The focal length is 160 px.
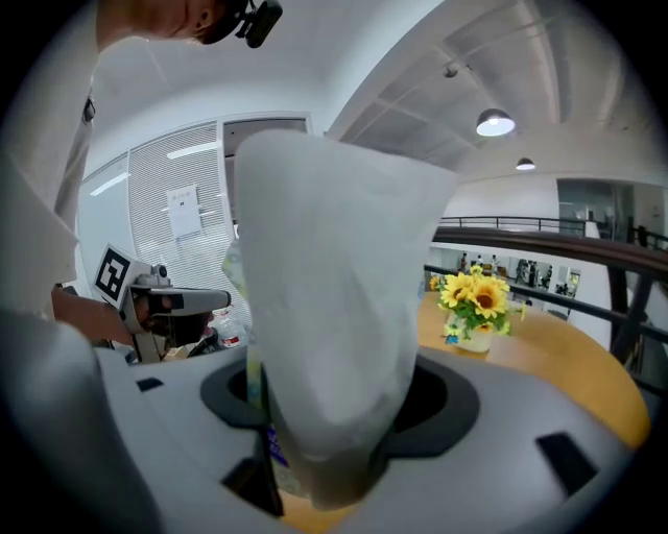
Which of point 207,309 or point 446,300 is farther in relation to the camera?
point 446,300

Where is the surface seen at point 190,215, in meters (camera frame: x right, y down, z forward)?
(-1.215, -0.416, 1.028)

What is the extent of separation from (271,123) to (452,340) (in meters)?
2.070

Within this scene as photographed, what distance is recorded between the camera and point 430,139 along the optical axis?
9.796 ft

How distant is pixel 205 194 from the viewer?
3.450 feet

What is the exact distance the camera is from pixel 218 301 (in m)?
0.182

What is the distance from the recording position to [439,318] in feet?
1.340

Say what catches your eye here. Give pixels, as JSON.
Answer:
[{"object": "packet", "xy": [323, 292]}]

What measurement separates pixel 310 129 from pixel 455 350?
6.080ft

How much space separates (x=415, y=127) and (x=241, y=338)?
4795 mm

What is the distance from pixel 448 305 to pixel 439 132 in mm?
4616

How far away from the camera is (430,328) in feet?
1.265

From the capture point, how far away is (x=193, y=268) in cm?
110.2

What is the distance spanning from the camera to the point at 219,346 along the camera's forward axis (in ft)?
3.736

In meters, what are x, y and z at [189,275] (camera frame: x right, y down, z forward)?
(-1.263, 0.101, 1.090)

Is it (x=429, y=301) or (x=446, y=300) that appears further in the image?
(x=429, y=301)

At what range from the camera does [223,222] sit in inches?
45.82

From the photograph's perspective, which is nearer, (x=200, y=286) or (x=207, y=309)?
(x=207, y=309)
